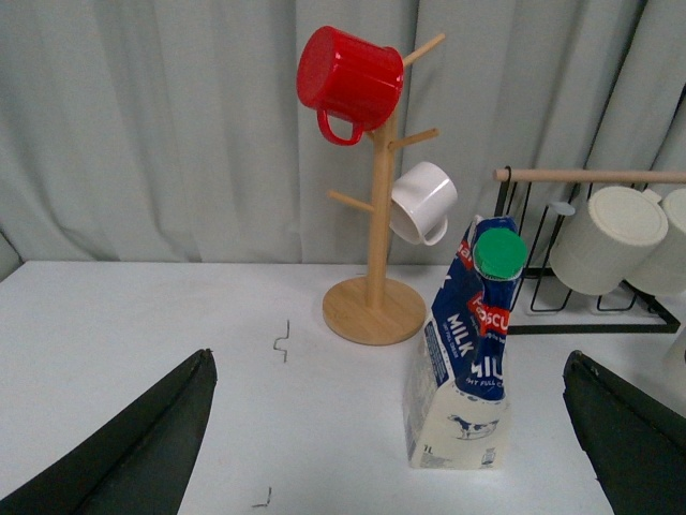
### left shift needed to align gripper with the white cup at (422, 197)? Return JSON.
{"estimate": false}

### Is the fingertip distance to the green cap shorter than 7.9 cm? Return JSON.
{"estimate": false}

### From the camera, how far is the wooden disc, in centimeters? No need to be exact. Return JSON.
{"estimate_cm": 49}

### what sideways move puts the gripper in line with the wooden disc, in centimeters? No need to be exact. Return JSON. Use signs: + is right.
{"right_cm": 5}

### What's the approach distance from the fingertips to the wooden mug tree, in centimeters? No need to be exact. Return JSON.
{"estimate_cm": 34}

